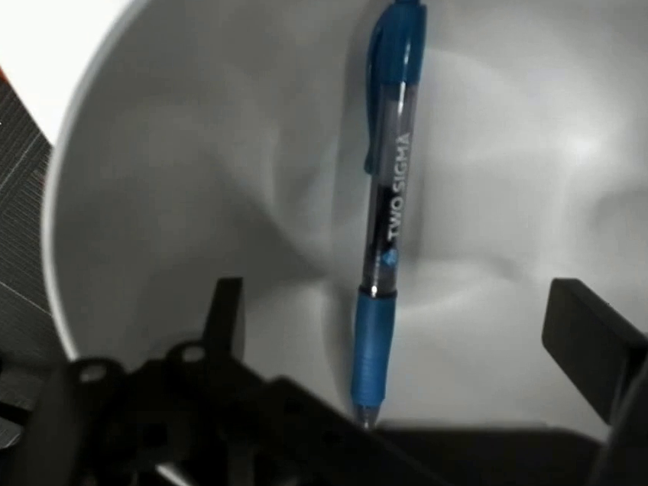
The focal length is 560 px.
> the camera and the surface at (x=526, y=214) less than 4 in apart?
Nope
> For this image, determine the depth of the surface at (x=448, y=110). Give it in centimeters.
That's 17.9 cm.
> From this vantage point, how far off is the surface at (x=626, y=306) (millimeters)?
Its depth is about 183 mm.
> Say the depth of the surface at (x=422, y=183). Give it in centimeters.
It's roughly 19.1 cm from the lens.
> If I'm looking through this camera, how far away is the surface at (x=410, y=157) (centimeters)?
Estimated at 17.1 cm.
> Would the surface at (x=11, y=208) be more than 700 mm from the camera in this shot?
Yep
